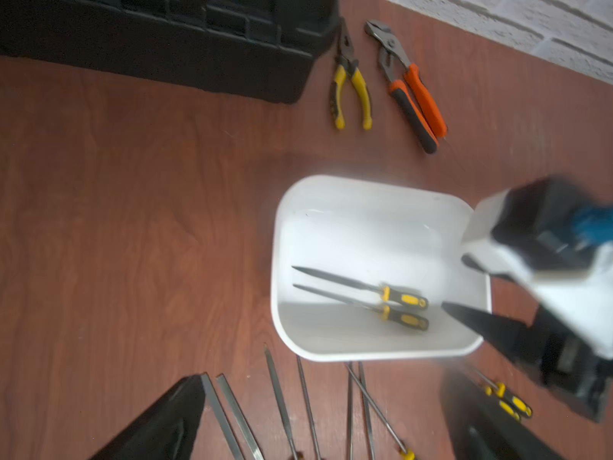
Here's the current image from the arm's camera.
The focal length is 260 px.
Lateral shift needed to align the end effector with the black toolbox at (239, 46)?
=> left by 76 millimetres
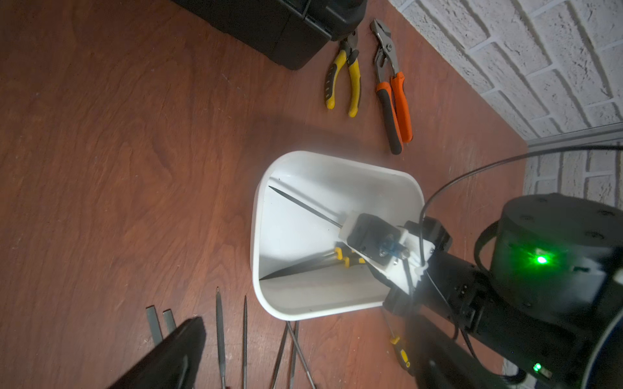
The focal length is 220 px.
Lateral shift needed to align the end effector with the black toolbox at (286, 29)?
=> left by 20 millimetres
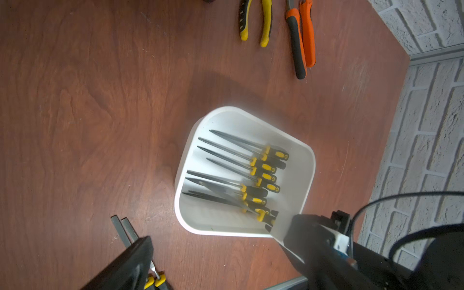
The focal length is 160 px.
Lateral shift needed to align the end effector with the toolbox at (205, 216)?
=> left by 35 millimetres
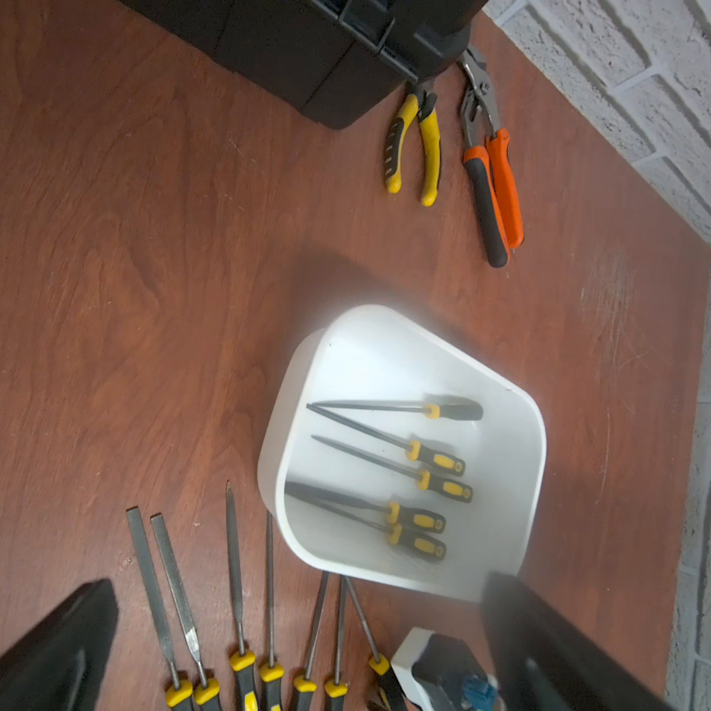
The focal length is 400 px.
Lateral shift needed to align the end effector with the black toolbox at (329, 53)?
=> right by 17 millimetres
